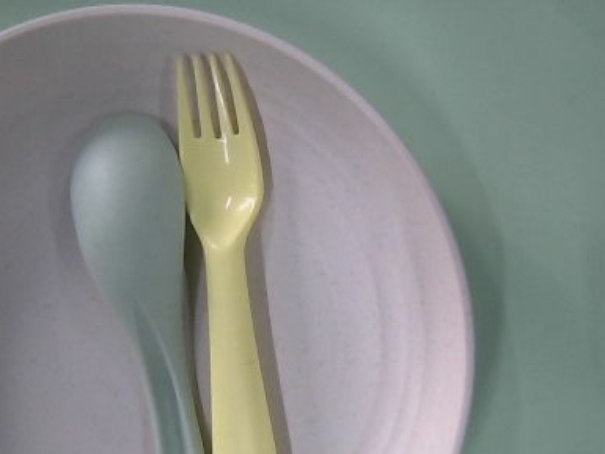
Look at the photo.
depth reading for pixel <487, 117> - 225 mm
distance from camera to pixel <216, 274> - 224 mm
distance from camera to pixel <179, 102> - 226 mm
pixel <481, 373> depth from viewpoint - 225 mm
viewer distance to pixel <57, 291> - 241 mm
pixel <63, 104> depth value - 233 mm
depth at pixel <311, 22> - 232 mm
